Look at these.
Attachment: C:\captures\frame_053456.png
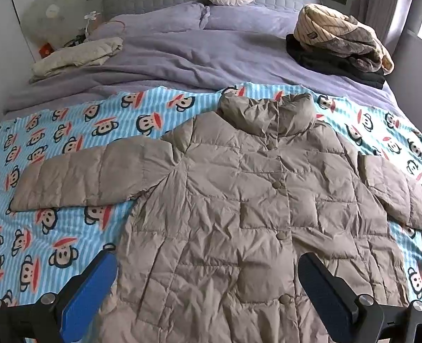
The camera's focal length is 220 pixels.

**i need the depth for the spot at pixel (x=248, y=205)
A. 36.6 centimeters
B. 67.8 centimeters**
A

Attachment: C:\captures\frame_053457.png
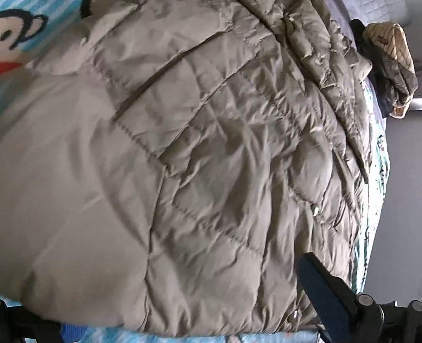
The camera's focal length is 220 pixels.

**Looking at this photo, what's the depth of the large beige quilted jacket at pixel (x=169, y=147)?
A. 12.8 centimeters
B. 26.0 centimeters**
A

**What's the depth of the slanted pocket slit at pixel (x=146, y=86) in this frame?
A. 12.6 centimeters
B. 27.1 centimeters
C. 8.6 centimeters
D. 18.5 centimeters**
A

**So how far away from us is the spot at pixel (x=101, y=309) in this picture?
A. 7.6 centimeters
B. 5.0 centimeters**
A

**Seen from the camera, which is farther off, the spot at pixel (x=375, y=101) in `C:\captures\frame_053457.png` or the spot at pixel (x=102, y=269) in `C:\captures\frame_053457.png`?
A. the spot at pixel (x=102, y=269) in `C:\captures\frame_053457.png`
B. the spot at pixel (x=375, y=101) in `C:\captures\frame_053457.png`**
B

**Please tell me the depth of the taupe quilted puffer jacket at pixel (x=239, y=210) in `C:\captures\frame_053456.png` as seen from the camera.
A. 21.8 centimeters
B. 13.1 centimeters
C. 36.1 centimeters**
C

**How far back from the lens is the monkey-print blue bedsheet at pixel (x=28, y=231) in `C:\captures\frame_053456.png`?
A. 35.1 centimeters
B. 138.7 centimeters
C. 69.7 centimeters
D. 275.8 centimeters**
A

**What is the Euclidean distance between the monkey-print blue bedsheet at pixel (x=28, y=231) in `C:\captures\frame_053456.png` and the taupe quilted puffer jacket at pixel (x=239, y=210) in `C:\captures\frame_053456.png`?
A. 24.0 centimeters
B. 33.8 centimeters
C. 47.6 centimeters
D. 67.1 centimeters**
C

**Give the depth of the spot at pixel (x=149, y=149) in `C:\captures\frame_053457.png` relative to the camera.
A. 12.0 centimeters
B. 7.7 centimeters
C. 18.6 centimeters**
A

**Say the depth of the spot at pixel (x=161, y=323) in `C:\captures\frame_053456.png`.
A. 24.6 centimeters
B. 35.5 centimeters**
A

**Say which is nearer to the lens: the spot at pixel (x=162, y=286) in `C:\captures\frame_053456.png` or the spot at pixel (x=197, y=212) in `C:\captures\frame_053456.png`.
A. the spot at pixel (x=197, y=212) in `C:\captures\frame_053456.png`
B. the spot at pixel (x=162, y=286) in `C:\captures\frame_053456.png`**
B

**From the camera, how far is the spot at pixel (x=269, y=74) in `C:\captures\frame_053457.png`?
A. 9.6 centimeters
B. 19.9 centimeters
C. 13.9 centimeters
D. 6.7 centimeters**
B

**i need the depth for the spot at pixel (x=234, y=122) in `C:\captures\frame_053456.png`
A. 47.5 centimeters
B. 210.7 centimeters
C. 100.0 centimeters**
A

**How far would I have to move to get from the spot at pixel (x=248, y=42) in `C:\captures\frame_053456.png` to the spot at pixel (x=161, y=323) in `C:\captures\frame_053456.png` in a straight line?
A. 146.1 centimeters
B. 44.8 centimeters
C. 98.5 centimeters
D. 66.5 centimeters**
C

